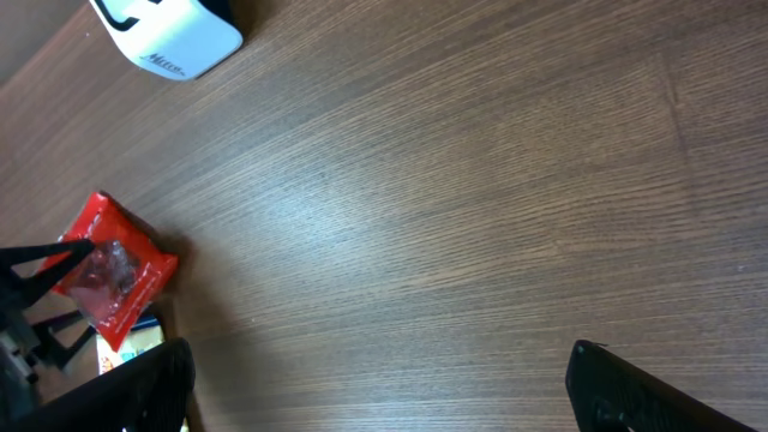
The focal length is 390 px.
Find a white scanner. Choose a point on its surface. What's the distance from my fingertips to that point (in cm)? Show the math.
Where the fingertips would meet: at (379, 358), depth ≈ 9.5 cm
White scanner: at (174, 35), depth ≈ 29.6 cm
Forward = object depth - fingertip depth = 29.6 - 9.5 = 20.1 cm
Right of the fingertips ≈ -15.7 cm
Down from the fingertips ≈ -17.3 cm
Total distance = √(forward² + right² + down²) = √(20.1² + (-15.7)² + (-17.3)²) = 30.8 cm
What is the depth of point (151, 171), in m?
0.399
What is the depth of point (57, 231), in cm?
48.8
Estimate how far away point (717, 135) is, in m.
0.205
